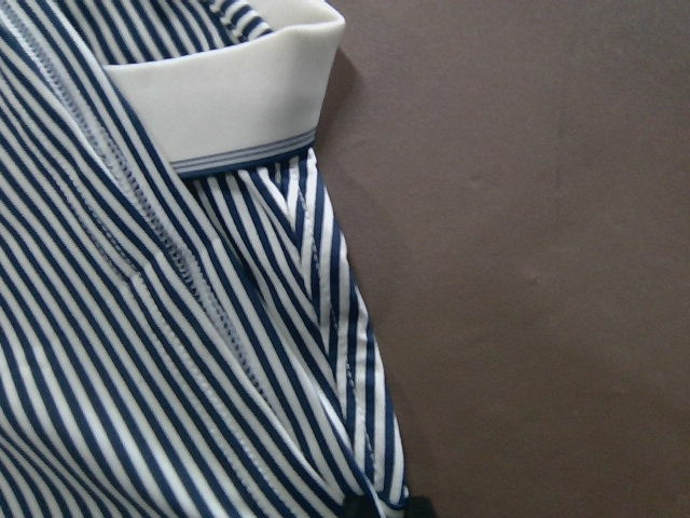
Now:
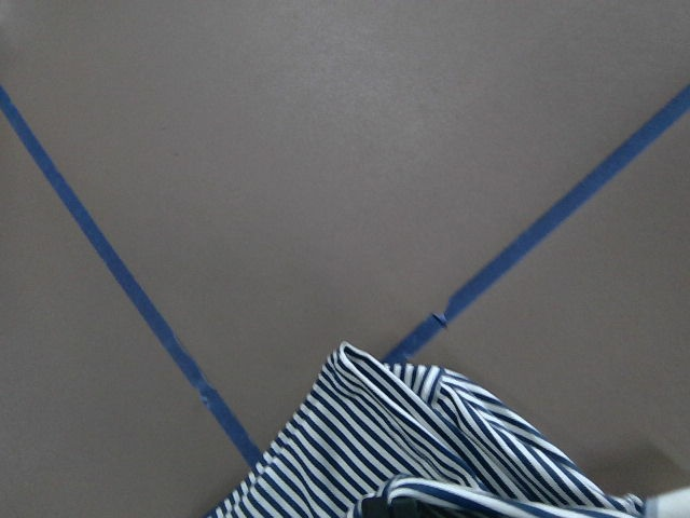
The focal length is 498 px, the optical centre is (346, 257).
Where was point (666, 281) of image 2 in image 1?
out of view
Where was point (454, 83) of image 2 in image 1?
out of view
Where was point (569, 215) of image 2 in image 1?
out of view
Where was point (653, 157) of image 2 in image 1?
out of view
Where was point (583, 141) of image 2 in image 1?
out of view
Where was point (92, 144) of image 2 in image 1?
out of view
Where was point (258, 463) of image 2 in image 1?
out of view
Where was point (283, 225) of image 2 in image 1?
out of view
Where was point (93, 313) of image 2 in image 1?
out of view
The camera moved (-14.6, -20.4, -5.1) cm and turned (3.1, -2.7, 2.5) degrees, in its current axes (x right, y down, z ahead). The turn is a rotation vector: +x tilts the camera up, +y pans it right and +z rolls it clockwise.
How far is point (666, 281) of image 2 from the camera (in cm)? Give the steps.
Same point in image 1: out of view, so can't triangulate
Depth ≈ 25.0 cm
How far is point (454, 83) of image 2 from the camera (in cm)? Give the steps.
Same point in image 1: out of view, so can't triangulate
Depth ≈ 29.1 cm
